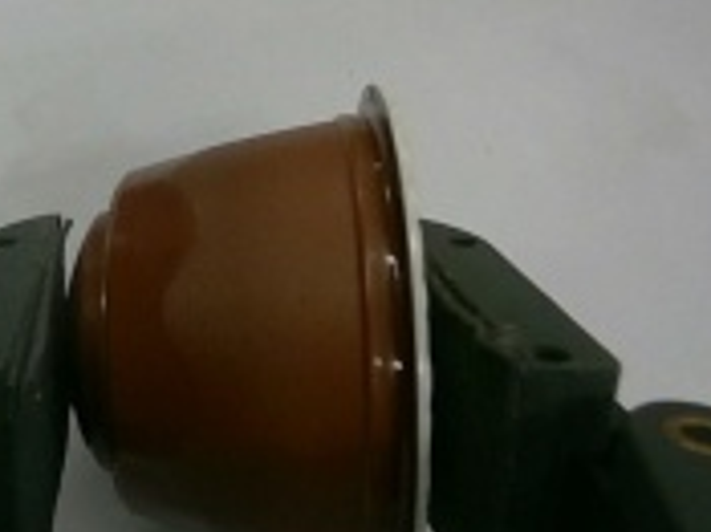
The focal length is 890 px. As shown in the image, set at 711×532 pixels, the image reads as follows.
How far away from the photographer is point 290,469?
80 millimetres

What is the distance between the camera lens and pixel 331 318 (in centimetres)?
8.0

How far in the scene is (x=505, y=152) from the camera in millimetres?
159

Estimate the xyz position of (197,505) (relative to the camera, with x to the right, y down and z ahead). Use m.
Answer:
(-0.015, 0.023, 0.085)

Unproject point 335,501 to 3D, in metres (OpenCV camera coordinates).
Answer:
(-0.002, 0.021, 0.081)

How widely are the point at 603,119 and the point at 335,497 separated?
0.351 ft

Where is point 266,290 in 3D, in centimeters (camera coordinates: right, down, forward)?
(-0.8, 0.2, 8.1)

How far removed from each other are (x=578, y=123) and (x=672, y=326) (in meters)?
0.038

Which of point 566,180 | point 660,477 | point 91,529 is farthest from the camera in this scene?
point 566,180

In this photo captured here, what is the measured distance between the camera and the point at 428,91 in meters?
0.161

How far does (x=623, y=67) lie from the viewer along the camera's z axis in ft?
0.568

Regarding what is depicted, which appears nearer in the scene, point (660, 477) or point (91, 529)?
point (660, 477)

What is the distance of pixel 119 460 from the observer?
85 millimetres

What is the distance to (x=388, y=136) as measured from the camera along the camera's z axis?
8.9cm

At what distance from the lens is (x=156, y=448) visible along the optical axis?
0.082 meters

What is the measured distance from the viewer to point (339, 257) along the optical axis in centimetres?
8.1

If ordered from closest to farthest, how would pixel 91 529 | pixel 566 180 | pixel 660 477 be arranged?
pixel 660 477 < pixel 91 529 < pixel 566 180

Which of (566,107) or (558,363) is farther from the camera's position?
(566,107)

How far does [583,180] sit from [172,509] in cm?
10.0

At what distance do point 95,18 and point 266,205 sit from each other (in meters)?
0.085

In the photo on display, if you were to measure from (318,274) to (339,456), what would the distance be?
16 mm
